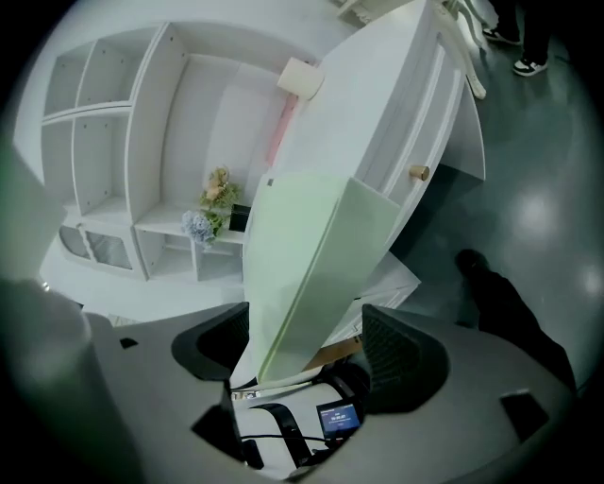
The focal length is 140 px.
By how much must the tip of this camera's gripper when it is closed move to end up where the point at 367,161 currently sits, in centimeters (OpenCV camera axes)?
(7.5, -13.5, 2.9)

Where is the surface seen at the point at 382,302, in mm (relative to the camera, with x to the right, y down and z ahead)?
(287, 235, 455)

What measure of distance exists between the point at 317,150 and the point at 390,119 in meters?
0.132

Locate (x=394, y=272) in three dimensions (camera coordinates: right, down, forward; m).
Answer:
(0.395, 0.151, 0.557)

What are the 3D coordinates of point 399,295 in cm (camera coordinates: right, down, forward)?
(39.5, 23.6, 50.2)

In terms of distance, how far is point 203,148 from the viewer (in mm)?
488

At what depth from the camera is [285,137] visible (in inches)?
15.80

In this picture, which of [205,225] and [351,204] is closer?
[351,204]

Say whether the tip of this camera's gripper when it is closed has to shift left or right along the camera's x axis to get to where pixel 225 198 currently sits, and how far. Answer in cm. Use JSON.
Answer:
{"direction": "left", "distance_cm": 32.7}

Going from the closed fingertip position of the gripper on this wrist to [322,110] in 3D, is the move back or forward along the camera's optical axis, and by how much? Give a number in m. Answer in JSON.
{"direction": "forward", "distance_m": 0.117}

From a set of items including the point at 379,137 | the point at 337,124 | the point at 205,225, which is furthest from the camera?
the point at 205,225

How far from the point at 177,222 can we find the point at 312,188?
636mm

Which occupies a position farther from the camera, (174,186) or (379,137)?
(174,186)

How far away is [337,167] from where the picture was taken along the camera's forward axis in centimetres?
17.0

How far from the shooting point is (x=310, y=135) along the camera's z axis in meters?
0.253

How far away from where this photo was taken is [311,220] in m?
0.079

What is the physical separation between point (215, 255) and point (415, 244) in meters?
1.160

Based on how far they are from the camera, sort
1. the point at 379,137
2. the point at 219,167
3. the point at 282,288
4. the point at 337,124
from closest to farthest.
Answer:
the point at 282,288 → the point at 379,137 → the point at 337,124 → the point at 219,167

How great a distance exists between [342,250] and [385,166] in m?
0.140

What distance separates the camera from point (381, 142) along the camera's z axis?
125 mm

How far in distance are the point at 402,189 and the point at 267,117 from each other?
0.630m

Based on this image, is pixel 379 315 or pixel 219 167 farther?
pixel 219 167

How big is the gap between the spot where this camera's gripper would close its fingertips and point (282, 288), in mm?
24

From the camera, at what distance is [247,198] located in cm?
66.8

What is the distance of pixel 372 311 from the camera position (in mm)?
71

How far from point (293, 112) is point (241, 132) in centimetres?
27.7

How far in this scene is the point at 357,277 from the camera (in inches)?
3.23
